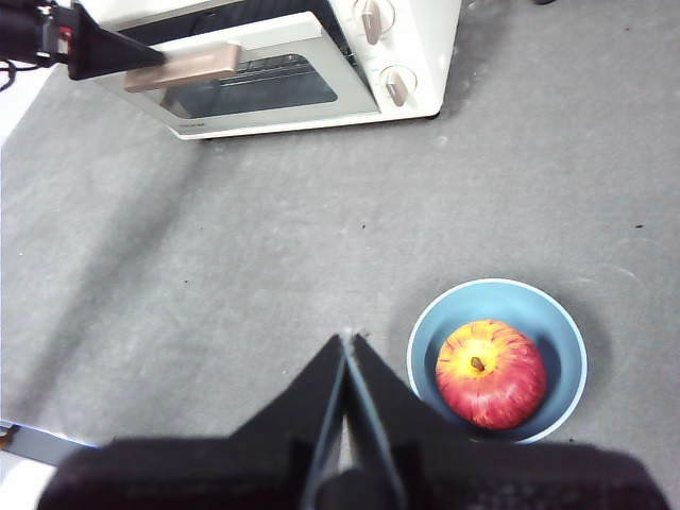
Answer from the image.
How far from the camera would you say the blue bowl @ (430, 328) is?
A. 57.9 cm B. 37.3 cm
B
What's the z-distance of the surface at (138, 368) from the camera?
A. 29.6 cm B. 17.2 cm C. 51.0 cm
C
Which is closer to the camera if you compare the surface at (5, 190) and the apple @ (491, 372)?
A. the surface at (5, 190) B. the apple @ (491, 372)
B
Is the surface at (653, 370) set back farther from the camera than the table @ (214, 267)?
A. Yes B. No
B
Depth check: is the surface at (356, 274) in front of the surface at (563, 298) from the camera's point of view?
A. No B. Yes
A
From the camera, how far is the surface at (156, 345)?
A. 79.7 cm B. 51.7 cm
B
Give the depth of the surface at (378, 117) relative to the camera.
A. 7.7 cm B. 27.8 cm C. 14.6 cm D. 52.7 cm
D
